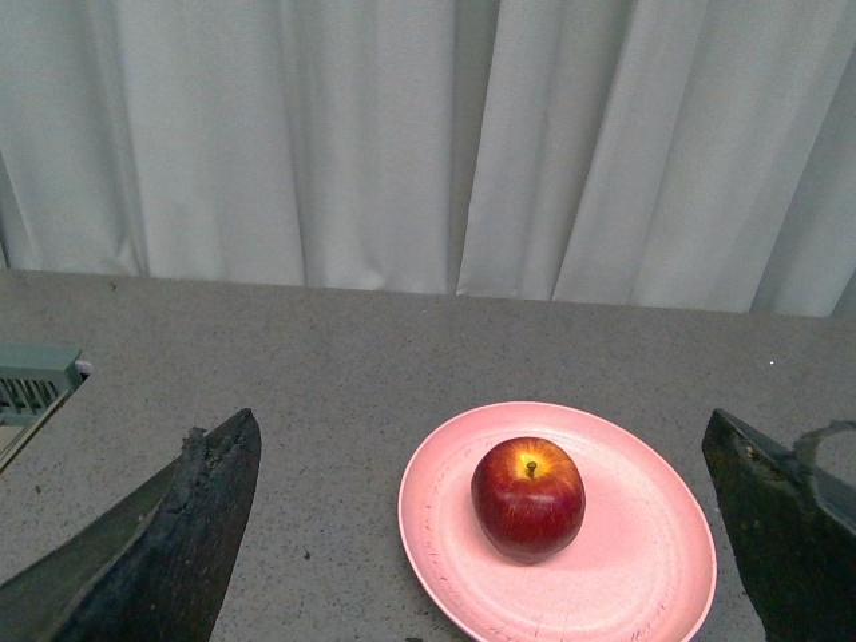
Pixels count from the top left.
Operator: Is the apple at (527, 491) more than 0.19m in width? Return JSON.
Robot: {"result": false}
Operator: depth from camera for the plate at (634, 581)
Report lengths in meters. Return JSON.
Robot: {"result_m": 0.371}
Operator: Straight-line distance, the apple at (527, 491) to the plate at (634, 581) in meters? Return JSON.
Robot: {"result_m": 0.109}
